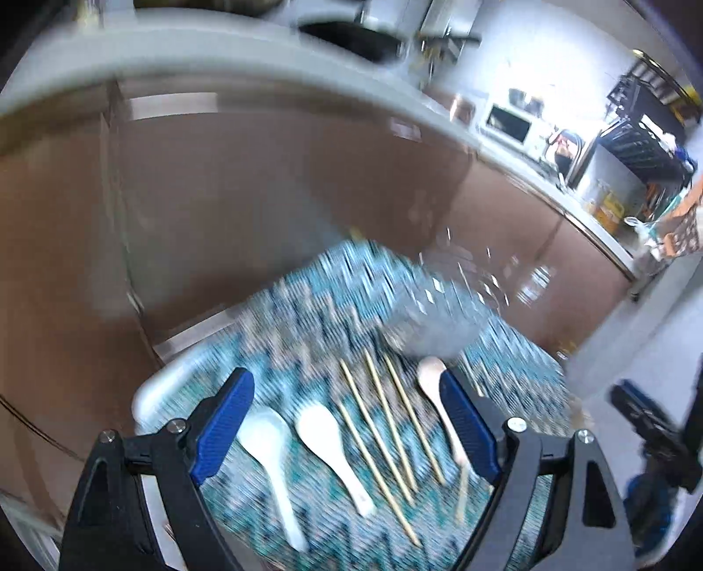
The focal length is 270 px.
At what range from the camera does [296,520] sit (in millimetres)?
182

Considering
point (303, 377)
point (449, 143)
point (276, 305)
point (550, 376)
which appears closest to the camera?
point (303, 377)

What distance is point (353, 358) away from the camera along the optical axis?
1.152 ft

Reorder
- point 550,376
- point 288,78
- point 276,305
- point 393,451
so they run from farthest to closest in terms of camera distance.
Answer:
point 550,376 → point 276,305 → point 393,451 → point 288,78

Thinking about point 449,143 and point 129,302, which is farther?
point 449,143

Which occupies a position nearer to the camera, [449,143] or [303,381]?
[303,381]

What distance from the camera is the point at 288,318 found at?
0.365 metres

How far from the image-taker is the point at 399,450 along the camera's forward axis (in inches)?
10.52

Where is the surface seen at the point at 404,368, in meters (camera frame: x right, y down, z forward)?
(0.079, 0.102, 0.364)

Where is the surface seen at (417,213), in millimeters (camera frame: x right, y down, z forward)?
(221, -262, 807)

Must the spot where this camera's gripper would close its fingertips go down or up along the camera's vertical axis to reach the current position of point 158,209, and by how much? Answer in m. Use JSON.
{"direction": "up", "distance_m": 0.118}

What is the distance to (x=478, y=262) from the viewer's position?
110.4 centimetres

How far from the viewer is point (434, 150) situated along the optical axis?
607 millimetres

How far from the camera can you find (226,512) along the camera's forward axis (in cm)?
16.8

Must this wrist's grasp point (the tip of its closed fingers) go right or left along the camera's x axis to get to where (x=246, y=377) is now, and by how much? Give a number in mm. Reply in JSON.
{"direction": "left", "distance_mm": 44}

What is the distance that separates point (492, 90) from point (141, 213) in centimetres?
179.2

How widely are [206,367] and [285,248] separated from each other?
0.722 feet

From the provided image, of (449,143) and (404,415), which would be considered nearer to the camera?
(404,415)

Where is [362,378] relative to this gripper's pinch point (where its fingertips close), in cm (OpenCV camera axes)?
(1.9, 7.1, 20.1)

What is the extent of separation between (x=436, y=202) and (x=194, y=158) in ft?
2.817

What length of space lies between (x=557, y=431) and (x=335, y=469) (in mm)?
413

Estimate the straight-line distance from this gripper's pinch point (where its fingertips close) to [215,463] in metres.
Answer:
0.078

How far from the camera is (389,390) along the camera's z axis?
330 millimetres

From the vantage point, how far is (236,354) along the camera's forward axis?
297 millimetres

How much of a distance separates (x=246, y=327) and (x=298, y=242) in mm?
171

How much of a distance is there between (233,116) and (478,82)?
169.3cm

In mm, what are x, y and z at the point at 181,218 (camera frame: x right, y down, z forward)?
(-171, -80, 232)
